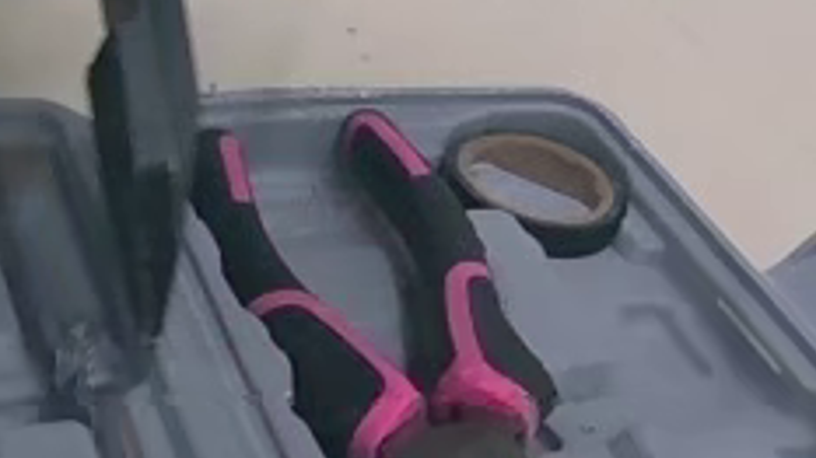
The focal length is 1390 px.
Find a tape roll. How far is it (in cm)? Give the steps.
Location: (495, 162)
Opposite edges: (444, 156), (622, 221)
Apparent span = sqrt((622 - 444)**2 + (221 - 156)**2) = 189 px
Actual span ~ 4.3 cm
Depth = focal length * actual span / apparent span = 1390 * 4.3 / 189 = 31.6 cm
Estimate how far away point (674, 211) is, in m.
0.314
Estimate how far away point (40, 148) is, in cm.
27.8
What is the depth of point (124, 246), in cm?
23.8
